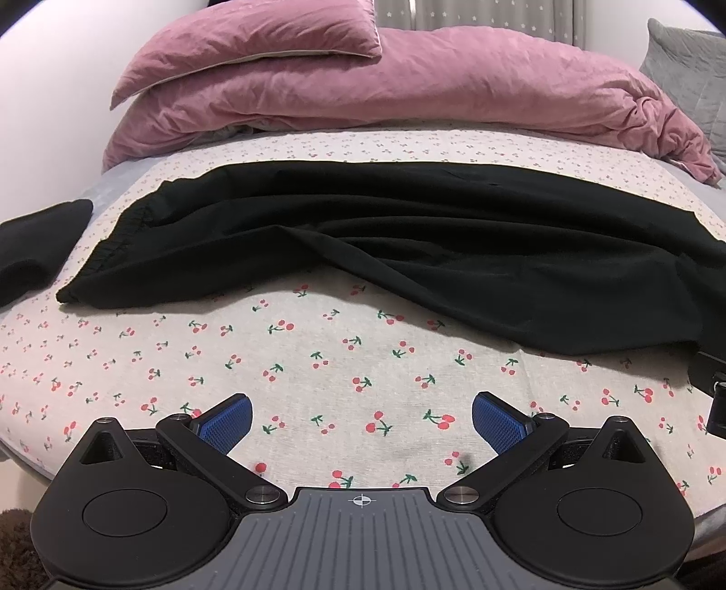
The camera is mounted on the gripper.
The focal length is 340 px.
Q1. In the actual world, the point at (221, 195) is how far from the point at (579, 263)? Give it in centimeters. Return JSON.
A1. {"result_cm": 37.7}

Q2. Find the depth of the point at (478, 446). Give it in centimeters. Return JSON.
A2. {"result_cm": 17.5}

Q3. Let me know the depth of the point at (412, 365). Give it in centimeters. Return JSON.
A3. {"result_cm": 21.9}

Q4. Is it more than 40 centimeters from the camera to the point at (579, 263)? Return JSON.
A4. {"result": false}

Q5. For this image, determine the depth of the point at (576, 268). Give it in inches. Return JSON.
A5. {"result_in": 10.1}

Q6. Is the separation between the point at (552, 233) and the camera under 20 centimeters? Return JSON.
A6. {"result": false}

